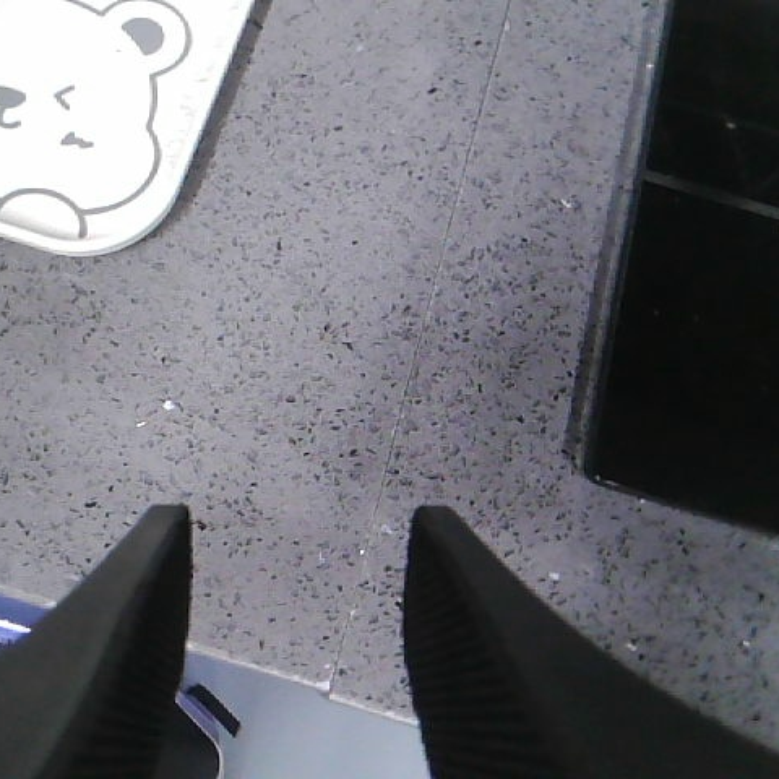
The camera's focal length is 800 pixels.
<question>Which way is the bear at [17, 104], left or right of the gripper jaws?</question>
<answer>left</answer>
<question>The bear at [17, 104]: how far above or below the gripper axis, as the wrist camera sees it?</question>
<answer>up: 5.5 cm</answer>
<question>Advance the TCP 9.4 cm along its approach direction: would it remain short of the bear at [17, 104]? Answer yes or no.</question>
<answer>yes</answer>
